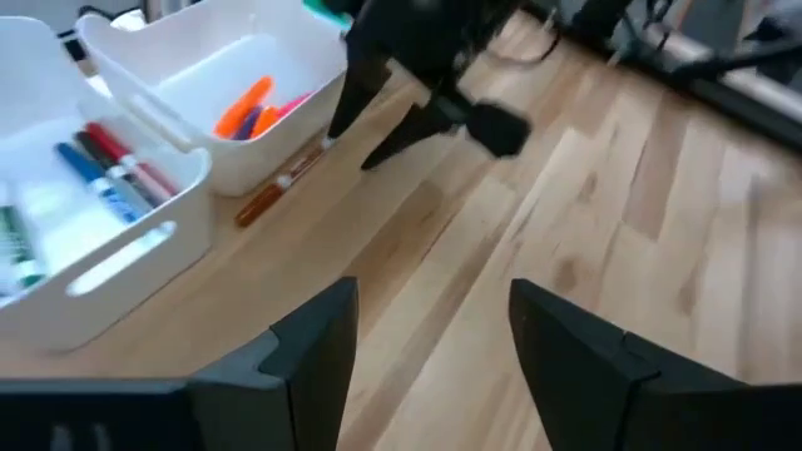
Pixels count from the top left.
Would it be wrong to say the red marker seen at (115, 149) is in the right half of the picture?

yes

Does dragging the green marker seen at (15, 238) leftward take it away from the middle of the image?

yes

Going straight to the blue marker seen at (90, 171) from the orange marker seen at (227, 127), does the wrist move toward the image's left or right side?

left

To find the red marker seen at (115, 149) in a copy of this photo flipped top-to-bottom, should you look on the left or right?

left

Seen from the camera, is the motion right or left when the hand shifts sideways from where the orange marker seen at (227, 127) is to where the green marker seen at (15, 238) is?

left

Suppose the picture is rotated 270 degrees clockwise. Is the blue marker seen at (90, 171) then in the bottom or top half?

bottom

